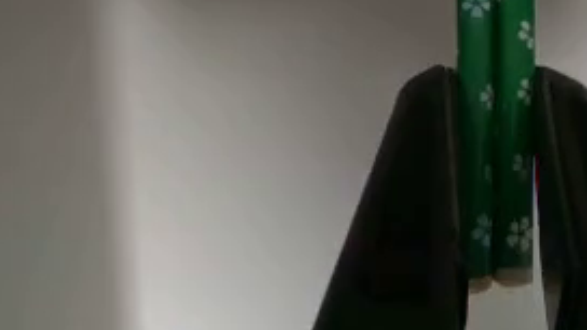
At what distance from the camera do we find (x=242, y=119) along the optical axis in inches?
7.04

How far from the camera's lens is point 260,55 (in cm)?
17.4

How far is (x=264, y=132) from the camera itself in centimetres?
17.9

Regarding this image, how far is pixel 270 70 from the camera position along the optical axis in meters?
0.17

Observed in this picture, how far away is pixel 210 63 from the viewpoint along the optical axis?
0.581ft
